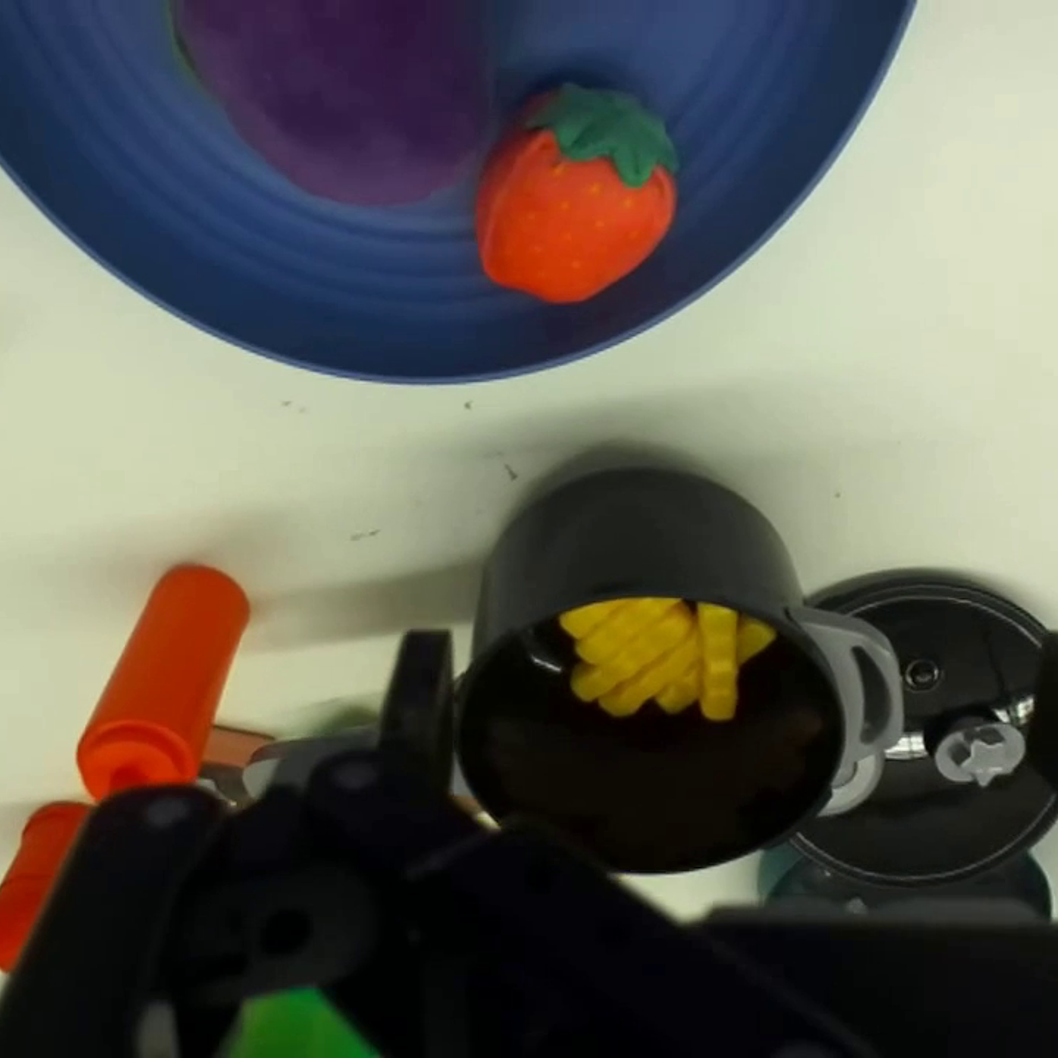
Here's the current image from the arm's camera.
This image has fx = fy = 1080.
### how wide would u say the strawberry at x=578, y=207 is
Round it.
5 cm

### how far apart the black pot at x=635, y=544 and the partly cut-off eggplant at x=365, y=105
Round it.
14 cm

